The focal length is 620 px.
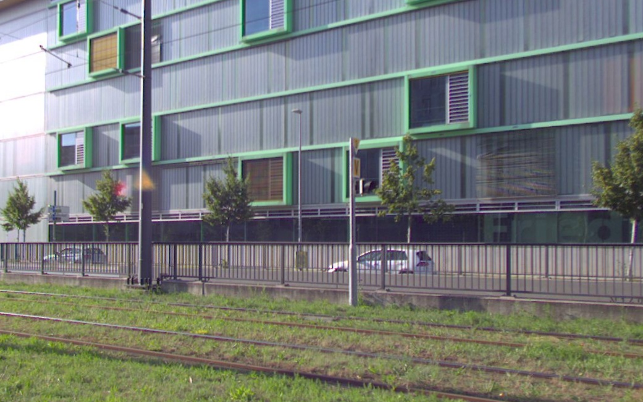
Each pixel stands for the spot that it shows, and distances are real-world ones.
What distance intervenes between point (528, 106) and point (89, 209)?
2715 cm

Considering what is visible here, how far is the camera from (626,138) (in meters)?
27.5

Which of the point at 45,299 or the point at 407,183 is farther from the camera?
the point at 407,183

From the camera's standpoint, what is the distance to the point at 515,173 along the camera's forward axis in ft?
112

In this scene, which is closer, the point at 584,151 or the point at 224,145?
the point at 584,151

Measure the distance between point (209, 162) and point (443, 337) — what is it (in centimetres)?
3494

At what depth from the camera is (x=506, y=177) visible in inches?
1354

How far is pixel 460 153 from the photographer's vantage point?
35329 millimetres

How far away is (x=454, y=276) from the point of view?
20.6 meters

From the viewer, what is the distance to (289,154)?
40.0m

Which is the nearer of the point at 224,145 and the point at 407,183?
the point at 407,183

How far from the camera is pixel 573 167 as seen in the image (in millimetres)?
32832

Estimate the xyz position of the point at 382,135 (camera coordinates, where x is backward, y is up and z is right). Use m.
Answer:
(-37.34, 3.69, 3.38)

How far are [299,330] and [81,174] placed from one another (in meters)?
43.4

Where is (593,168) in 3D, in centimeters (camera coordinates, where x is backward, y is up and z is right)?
(-2774, 124, 1093)

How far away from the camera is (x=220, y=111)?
42.7 m

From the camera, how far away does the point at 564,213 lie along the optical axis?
32962 millimetres

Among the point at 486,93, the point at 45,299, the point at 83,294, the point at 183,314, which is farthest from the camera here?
the point at 486,93

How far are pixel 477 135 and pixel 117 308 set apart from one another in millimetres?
25975

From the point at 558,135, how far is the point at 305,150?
45.8 ft

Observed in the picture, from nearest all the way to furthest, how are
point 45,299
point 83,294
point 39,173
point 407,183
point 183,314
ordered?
point 183,314 < point 45,299 < point 83,294 < point 407,183 < point 39,173

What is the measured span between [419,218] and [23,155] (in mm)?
36620

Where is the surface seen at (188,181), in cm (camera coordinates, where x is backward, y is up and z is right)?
(-4360, 141, -958)
